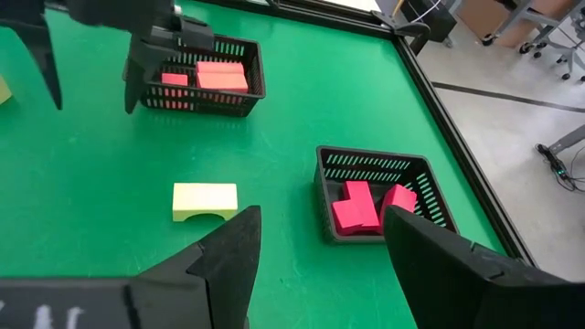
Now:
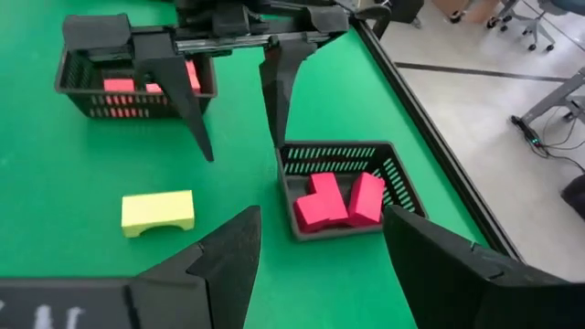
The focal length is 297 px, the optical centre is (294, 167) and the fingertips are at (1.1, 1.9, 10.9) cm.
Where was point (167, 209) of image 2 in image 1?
[212, 199]
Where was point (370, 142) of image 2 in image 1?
[405, 155]
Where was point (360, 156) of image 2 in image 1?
[394, 168]
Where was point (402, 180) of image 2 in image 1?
[434, 195]
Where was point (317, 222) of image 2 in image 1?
[350, 227]
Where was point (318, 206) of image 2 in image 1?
[352, 212]
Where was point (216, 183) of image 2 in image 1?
[257, 179]
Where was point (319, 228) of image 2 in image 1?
[352, 233]
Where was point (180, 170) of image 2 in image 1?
[225, 164]
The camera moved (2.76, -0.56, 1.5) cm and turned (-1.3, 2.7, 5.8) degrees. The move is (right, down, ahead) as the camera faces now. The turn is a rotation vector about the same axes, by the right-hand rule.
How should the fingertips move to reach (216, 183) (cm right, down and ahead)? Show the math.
Same point in image 1: (257, 179)
Lens distortion: small
With the camera's turn undone = (257, 179) rotated by (1.3, -2.7, -5.8) degrees = (244, 177)
Parallax in x = 244 − 216 = 28 px
Pixels from centre = 244 − 294 = -50 px
Depth = (focal length × move right − pixels from centre × move ahead) / parallax = (297 × 2.76 − (-50) × 1.5) / 28 = (819.72 − (-75)) / 28 = 894.72 / 28 = 32.0 cm
Right of the camera = (x − centre x) × depth / focal length = (216 − 294) × 32.0 / 297 = -8.4 cm
Down from the camera = (y − centre y) × depth / focal length = (183 − 167) × 32.0 / 297 = 1.7 cm
From the fingertips = (right, down, depth) − fingertips = (-8.4, 1.7, 32.0) − (1.1, 1.9, 10.9) = (-9.5, -0.2, 21.1) cm
Would closing now pinch that exact spot? no
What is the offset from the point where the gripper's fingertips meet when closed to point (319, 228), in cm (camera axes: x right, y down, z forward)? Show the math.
Same point in image 1: (352, 233)
Lens distortion: small
With the camera's turn undone = (352, 233) rotated by (1.3, -2.7, -5.8) degrees = (343, 220)
Parallax in x = 343 − 319 = 24 px
Pixels from centre = 343 − 294 = 49 px
Depth = (focal length × move right − pixels from centre × move ahead) / parallax = (297 × 2.76 − 49 × 1.5) / 24 = (819.72 − 73.5) / 24 = 746.22 / 24 = 31.1 cm
Right of the camera = (x − centre x) × depth / focal length = (319 − 294) × 31.1 / 297 = 2.6 cm
Down from the camera = (y − centre y) × depth / focal length = (228 − 167) × 31.1 / 297 = 6.4 cm
From the fingertips = (right, down, depth) − fingertips = (2.6, 6.4, 31.1) − (1.1, 1.9, 10.9) = (1.5, 4.5, 20.2) cm
Would closing now pinch that exact spot? no
